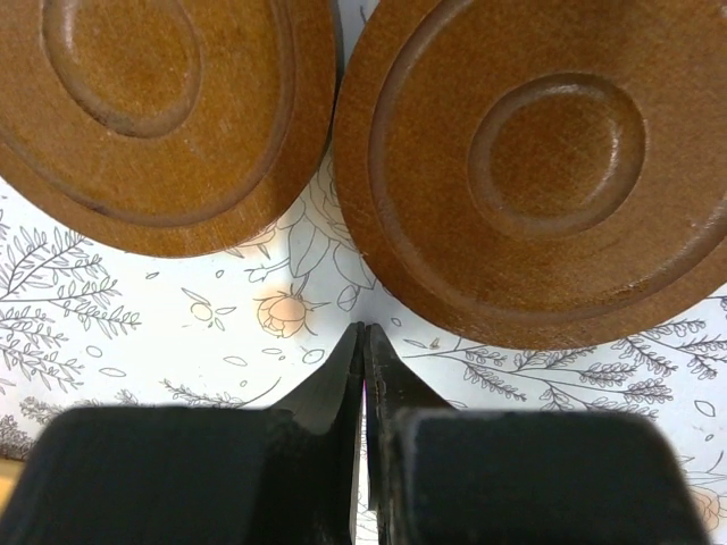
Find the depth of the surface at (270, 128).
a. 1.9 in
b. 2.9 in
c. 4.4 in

c

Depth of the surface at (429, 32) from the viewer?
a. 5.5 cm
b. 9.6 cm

b

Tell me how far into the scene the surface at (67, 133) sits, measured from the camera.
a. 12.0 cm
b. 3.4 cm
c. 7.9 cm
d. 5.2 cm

a

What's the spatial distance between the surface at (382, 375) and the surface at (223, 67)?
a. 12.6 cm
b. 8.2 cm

b

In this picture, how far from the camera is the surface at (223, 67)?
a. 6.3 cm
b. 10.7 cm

b

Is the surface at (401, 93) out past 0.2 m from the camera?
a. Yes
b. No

b

